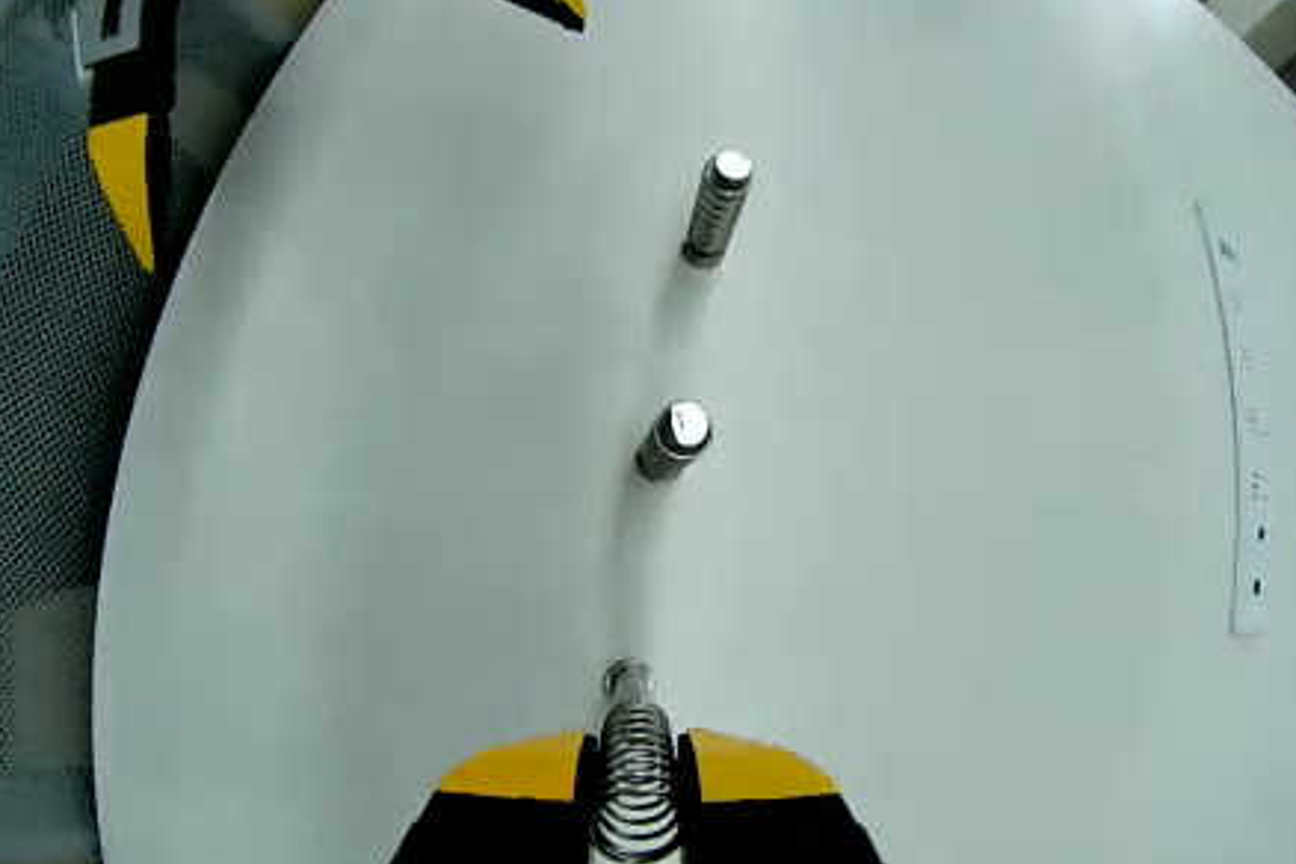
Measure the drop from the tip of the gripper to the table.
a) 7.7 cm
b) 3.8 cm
a) 7.7 cm
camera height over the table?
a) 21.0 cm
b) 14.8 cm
a) 21.0 cm
